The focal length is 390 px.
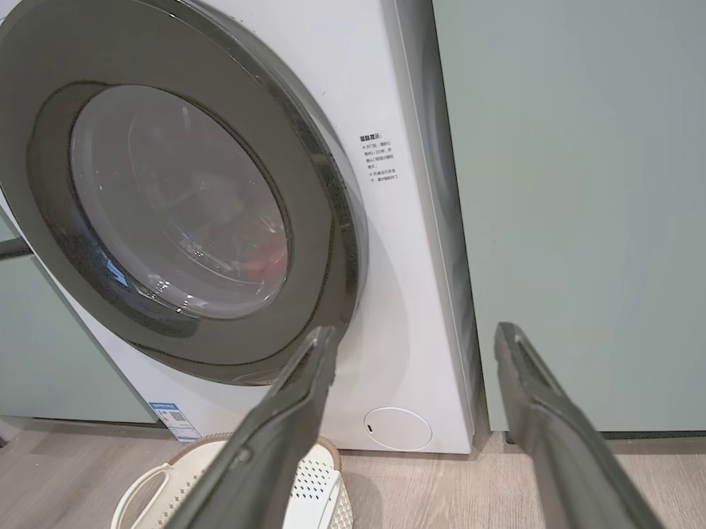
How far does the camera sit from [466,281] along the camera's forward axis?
49.7 centimetres

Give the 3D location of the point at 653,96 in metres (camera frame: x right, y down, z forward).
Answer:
(0.262, -0.149, 0.305)

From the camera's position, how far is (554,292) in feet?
1.399

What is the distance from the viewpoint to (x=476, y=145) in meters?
0.372

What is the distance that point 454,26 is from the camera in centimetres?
33.1

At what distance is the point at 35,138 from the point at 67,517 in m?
0.761

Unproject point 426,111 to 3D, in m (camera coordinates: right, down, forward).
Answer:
(0.072, -0.152, 0.383)

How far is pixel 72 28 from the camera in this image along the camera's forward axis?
1.357 feet

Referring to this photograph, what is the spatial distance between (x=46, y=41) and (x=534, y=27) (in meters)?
0.479

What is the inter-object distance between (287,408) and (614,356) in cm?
51.0

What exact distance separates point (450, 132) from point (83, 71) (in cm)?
39.2

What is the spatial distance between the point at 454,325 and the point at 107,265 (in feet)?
1.631

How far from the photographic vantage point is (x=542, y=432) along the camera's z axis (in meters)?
0.068

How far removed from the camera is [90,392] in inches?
33.33

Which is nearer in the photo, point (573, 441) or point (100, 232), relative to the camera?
point (573, 441)

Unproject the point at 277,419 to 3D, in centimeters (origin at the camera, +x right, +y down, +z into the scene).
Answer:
(-1.4, 2.9, 7.6)

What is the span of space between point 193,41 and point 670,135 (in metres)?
0.444

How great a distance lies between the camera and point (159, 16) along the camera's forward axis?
1.229ft

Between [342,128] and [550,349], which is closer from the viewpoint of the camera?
[342,128]

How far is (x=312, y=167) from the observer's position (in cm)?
40.0

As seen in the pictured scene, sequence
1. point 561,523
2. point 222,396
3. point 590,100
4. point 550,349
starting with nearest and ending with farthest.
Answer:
1. point 561,523
2. point 590,100
3. point 550,349
4. point 222,396

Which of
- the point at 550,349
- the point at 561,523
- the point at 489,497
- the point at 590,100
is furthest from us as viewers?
the point at 489,497

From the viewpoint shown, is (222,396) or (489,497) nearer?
(489,497)
